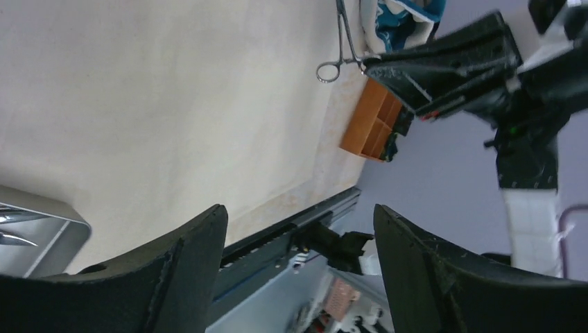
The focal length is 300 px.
Left or right of the gripper: the scissors located at column 333, row 64?
Answer: The answer is right.
how much further forward from the gripper tips to the scissors located at column 333, row 64
In centimeters, please.
Answer: 34.9 centimetres in the pointing direction.
